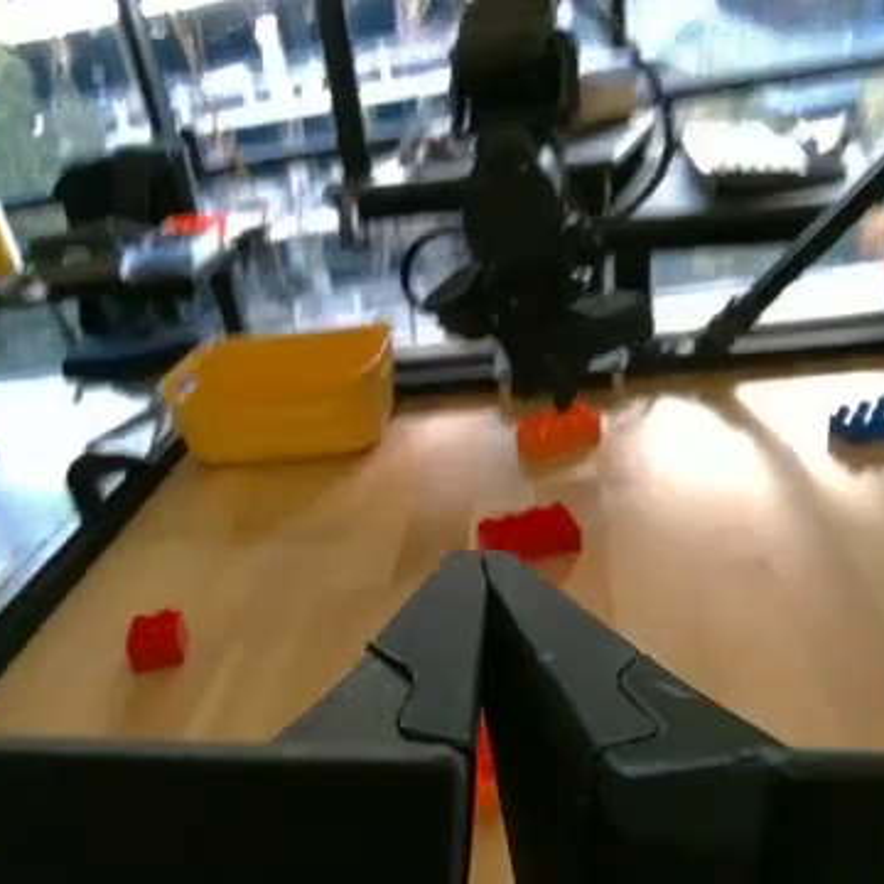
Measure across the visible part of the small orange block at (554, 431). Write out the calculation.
True span ≈ 6.8 cm
Endpoints: (519, 438), (599, 424)
Span in pixels = √((599 − 519)² + (438 − 424)²) = 81 px
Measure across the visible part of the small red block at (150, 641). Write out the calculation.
True span ≈ 3.7 cm
Endpoints: (125, 646), (186, 635)
Span in pixels = √((186 − 125)² + (646 − 635)²) = 62 px
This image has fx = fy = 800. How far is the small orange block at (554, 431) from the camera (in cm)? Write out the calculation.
Depth = focal length × true span / span in pixels = 800 × 6.8 / 81 = 67.2 cm
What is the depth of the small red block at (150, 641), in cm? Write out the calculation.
Depth = focal length × true span / span in pixels = 800 × 3.7 / 62 = 47.7 cm
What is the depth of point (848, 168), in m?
1.092
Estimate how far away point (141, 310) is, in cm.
270.2
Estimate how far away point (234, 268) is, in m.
2.354
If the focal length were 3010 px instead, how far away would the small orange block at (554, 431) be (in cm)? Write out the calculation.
Depth = focal length × true span / span in pixels = 3010 × 6.8 / 81 = 252.7 cm
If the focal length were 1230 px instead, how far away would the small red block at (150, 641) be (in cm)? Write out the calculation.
Depth = focal length × true span / span in pixels = 1230 × 3.7 / 62 = 73.4 cm
